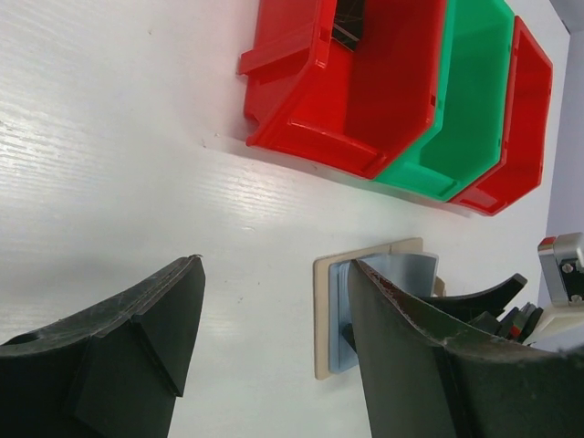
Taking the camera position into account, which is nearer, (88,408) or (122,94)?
(88,408)

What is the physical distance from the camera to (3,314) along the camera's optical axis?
0.184 m

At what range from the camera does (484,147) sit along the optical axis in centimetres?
36.8

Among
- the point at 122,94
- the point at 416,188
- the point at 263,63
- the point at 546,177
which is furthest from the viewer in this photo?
the point at 546,177

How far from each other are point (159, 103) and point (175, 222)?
0.230 ft

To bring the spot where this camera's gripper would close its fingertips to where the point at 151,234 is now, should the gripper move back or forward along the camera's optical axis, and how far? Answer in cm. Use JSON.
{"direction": "forward", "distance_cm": 8.1}

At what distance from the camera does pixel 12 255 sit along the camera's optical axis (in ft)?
0.607

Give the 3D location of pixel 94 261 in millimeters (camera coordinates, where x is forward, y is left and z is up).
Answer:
(210, 106, -23)

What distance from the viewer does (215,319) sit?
0.859ft

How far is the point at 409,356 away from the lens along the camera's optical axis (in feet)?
0.242

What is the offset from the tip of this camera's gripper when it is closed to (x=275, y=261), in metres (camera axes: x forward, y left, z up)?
(0.144, 0.006, -0.013)

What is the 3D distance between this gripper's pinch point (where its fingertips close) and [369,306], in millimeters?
49

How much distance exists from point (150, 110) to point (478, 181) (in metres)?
0.303

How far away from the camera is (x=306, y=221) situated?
1.024ft

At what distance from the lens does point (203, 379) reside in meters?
0.258

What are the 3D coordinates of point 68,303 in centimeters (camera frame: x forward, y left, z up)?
(20.2, 11.6, -4.4)

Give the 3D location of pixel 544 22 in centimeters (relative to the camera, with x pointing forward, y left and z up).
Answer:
(65.4, -41.5, 32.3)

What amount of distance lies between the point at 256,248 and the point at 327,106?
0.422ft

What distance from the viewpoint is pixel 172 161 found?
0.236 m

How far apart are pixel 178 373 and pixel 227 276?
0.491 ft

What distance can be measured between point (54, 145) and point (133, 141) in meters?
0.040

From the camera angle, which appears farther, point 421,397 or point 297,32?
point 297,32

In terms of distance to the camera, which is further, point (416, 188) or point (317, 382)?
point (416, 188)

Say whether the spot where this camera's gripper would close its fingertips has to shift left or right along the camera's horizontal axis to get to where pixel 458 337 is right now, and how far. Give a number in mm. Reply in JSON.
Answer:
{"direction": "right", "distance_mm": 39}

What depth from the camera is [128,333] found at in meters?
0.082

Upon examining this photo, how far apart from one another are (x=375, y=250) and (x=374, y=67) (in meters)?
0.162

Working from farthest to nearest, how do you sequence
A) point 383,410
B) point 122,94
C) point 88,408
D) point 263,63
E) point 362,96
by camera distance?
1. point 362,96
2. point 263,63
3. point 122,94
4. point 383,410
5. point 88,408
